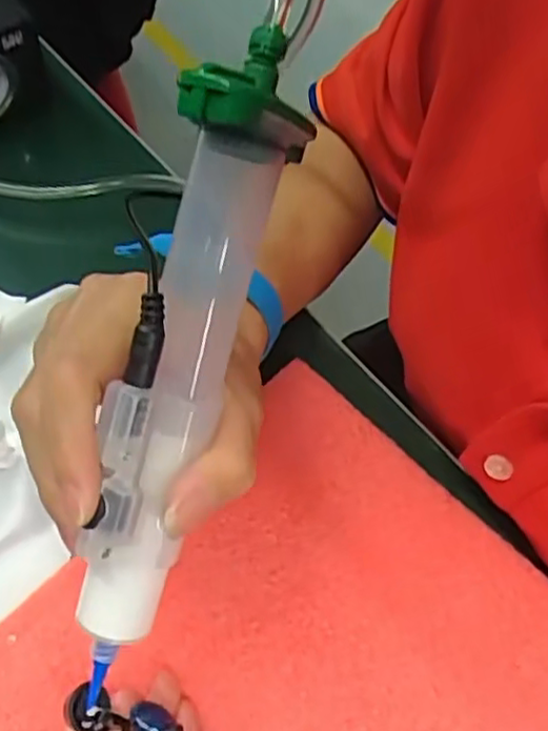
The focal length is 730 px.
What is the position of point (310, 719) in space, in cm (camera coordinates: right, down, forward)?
(1.4, 13.6, 27.7)

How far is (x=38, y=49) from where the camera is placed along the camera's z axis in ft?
1.27

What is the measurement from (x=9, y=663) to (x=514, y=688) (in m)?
0.20

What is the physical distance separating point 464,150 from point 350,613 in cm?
18.8

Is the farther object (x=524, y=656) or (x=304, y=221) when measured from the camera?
(x=304, y=221)

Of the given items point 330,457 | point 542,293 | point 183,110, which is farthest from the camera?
point 330,457

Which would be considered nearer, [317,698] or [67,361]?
[67,361]

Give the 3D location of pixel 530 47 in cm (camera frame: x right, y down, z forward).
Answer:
(8.4, -10.5, 24.2)

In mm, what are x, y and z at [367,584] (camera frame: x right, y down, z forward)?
(39, 91, 302)

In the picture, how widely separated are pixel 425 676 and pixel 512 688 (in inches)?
1.38

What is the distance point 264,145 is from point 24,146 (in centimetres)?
26.6

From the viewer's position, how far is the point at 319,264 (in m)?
0.36

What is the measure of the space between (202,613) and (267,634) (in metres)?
0.03

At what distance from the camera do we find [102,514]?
0.663ft

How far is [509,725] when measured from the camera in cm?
28.2

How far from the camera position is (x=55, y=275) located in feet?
1.40

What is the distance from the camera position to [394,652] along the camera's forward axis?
0.29m

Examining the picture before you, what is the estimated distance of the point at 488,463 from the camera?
294 mm

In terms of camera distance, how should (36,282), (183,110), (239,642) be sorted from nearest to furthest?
(183,110)
(239,642)
(36,282)

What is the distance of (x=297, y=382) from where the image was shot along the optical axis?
1.115ft

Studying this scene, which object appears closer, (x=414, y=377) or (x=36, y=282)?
(x=414, y=377)

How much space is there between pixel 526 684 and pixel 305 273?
20.0 cm

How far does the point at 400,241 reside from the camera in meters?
0.35
